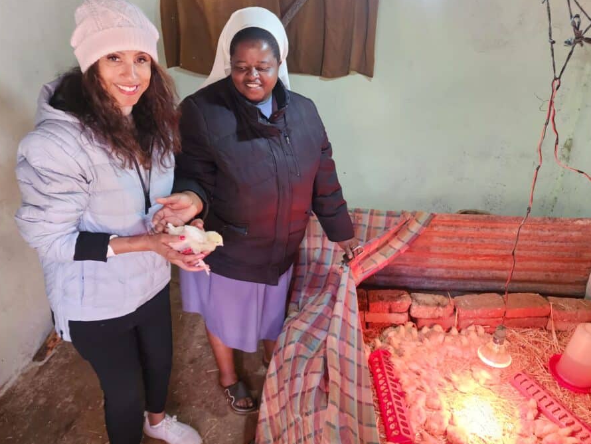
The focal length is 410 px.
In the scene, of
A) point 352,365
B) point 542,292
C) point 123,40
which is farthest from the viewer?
point 542,292

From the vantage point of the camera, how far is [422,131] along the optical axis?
3310 millimetres

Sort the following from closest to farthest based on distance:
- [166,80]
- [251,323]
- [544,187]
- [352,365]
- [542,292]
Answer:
[166,80], [352,365], [251,323], [542,292], [544,187]

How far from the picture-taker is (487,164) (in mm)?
3337

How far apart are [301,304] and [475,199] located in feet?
6.76

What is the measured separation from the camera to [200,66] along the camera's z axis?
3.15 metres

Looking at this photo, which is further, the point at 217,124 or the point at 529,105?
the point at 529,105

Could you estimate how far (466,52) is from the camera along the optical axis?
3.03 meters

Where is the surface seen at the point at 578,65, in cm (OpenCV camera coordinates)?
(199, -110, 292)

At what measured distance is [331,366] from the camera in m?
1.68

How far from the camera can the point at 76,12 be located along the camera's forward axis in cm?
128

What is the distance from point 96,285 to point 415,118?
267 cm

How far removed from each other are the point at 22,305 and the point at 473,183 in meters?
3.32

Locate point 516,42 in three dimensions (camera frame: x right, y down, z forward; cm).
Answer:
(157, -127, 295)

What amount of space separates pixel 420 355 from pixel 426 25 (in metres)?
2.27

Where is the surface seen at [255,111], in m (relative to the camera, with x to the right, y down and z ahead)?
(-0.16, -0.44, 1.66)

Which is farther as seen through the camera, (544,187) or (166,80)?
(544,187)

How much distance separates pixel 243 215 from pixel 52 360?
5.74ft

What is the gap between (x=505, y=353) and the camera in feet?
6.78

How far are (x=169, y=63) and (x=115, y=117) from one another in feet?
6.97

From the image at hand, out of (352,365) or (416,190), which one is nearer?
(352,365)

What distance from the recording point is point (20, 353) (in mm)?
2441

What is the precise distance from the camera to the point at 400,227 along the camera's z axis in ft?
8.22
